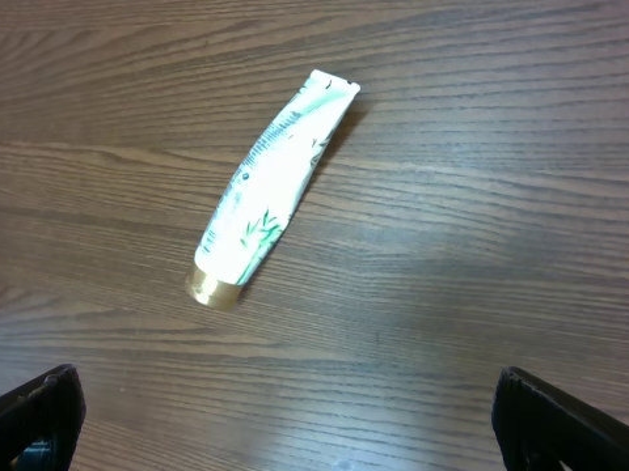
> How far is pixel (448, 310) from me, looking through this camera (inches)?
about 13.3in
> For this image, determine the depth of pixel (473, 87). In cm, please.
about 33.1cm
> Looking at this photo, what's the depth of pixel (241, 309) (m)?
about 0.384m
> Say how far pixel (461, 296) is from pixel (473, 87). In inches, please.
about 6.3in
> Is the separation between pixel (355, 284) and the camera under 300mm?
no
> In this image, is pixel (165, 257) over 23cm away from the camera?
yes
